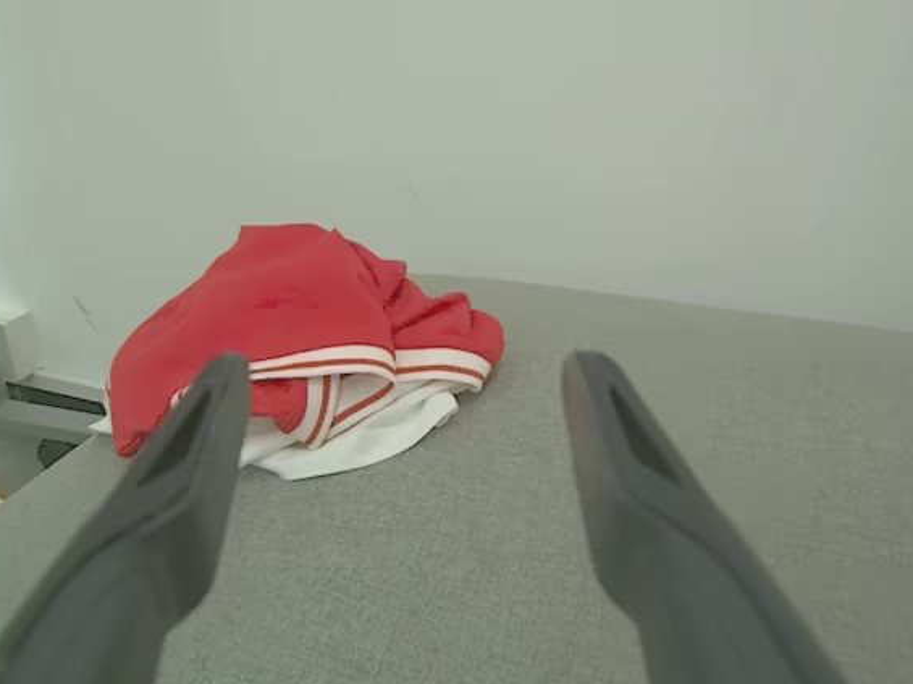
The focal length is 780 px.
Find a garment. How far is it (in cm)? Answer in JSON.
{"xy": [356, 343], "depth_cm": 38.1}
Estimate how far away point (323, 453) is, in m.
0.377
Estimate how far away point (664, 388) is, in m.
0.424
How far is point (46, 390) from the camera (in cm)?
110.8
